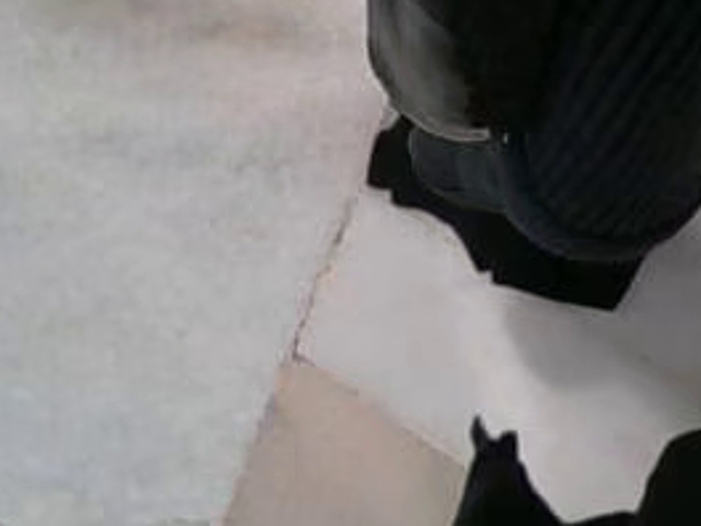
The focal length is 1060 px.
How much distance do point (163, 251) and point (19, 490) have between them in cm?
17.2

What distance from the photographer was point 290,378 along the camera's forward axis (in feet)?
2.05

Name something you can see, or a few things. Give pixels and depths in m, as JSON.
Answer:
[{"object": "marble floor", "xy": [22, 51], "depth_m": 0.633}]

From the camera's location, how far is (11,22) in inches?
24.84

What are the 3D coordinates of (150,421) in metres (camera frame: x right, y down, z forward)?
(-0.114, 0.091, 0.651)

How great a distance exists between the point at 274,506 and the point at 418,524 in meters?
0.09

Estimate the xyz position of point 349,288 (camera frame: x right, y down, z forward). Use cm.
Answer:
(0.1, 1.4, 60.8)

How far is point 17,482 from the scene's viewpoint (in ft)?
2.22

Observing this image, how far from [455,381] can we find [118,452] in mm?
207

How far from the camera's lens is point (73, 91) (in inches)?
24.80

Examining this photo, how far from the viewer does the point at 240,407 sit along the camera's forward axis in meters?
0.64

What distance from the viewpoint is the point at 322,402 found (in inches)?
24.46

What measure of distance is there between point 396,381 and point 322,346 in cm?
4.7

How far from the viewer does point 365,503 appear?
623 mm

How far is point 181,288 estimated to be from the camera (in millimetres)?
634
